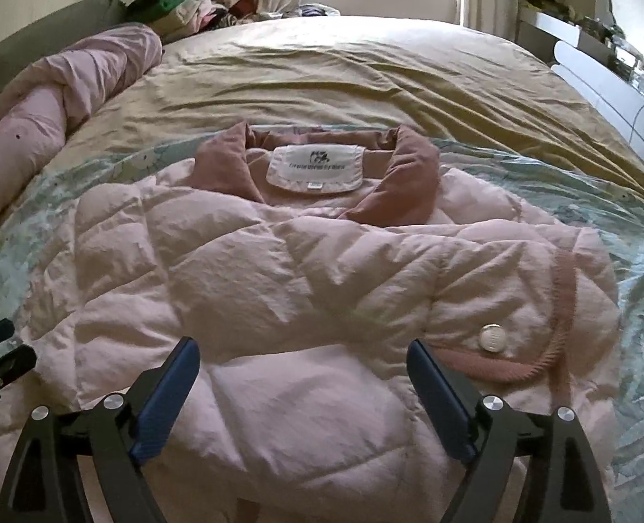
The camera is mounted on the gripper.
How much greater is the camera distance to the spot at pixel column 312, row 166 than to the spot at pixel column 464, row 422? (in m) Behind the spot at pixel column 464, row 422, at a greater camera distance, sits the spot at pixel column 312, row 166, by 0.201 m.
Camera-to-spot at pixel column 274, row 481 range? (in m) The scene depth at the spot at pixel column 274, row 481 is 0.093 m.
Need depth of the spot at pixel column 171, row 388 from the camera. (in m) From where the picture was taken, the spot at pixel column 171, row 388 is about 0.080 m away.
the spot at pixel column 332, row 124 vs the spot at pixel column 161, row 359, which is further away Of the spot at pixel column 332, row 124 and the spot at pixel column 161, row 359, the more remote from the camera is the spot at pixel column 332, row 124.
what is distance between the spot at pixel column 464, row 422 and the spot at pixel column 274, row 481
(in m) The 3D distance between the spot at pixel column 464, row 422 and the spot at pixel column 274, row 481 comes to 0.079 m.
Depth reading at the spot at pixel column 227, row 353? (in m) The spot at pixel column 227, row 353 appears at a camera distance of 0.129 m.
Estimate the true distance between the spot at pixel column 227, row 353 and the spot at pixel column 171, row 388. (in m) Measured point to point, the spot at pixel column 227, row 353 and the spot at pixel column 171, row 388 are 0.049 m apart.
Estimate the true distance between the spot at pixel column 312, row 166 and the spot at pixel column 332, row 124. (in m) Straight-line distance, the spot at pixel column 312, row 166 to the spot at pixel column 332, row 124: 0.125 m.
